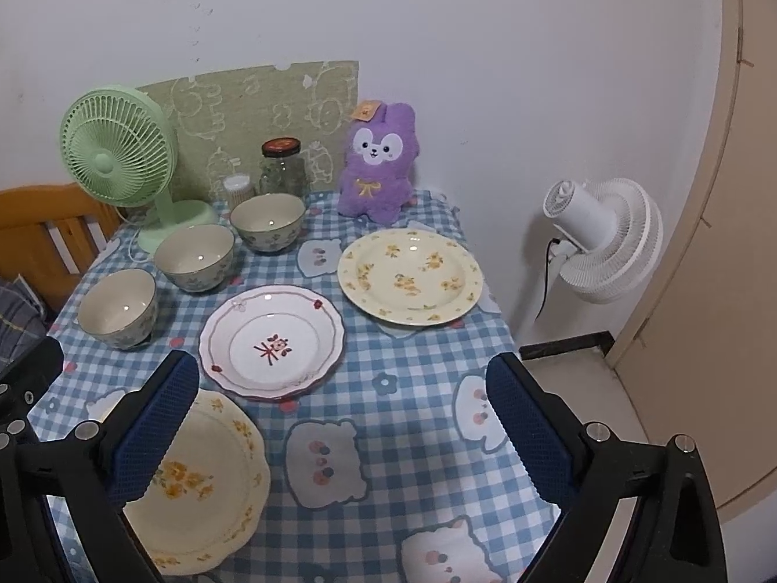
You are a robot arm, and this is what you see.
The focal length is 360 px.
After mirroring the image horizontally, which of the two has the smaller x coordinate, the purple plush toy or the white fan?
the white fan

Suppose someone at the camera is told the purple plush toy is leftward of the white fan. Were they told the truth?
yes

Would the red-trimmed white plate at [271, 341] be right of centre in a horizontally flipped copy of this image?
yes

